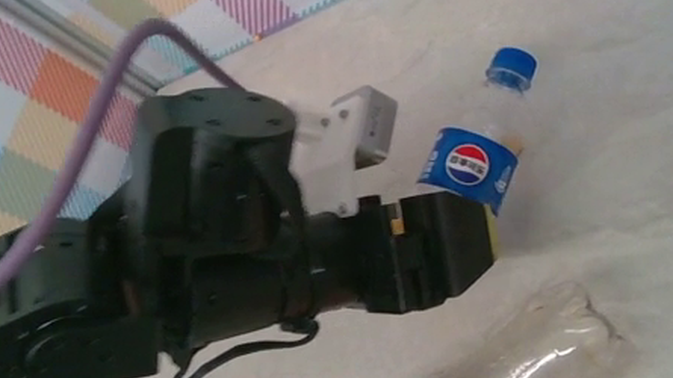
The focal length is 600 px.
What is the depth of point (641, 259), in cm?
36.1
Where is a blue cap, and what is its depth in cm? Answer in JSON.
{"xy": [510, 70], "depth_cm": 44.2}
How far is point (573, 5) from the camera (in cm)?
47.6
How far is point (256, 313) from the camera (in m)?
0.29
